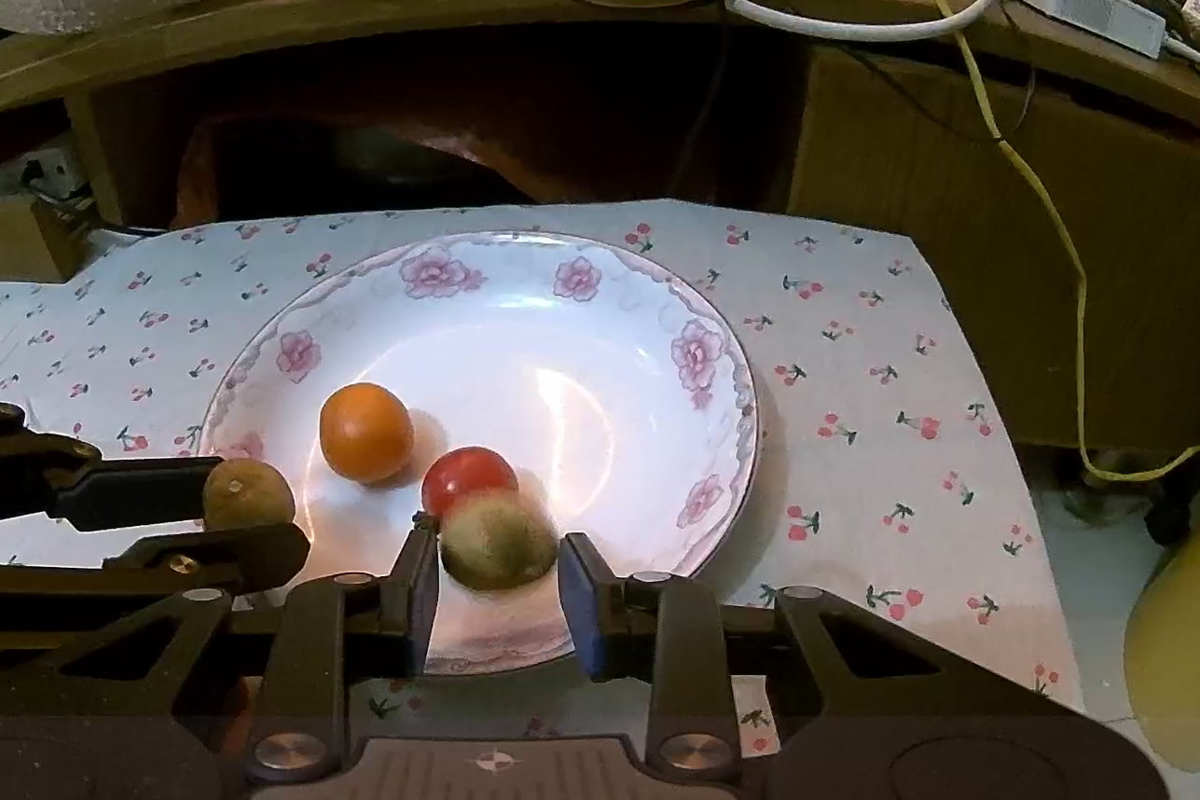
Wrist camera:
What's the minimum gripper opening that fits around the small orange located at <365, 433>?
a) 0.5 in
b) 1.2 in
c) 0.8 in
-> b)
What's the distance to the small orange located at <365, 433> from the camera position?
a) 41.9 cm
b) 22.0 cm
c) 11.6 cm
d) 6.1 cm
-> b)
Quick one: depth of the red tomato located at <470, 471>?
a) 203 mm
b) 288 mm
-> a)
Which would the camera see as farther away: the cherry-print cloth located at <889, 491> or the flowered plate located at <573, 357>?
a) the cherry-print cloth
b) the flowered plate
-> b)
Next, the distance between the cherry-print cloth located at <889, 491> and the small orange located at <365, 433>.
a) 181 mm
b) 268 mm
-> a)
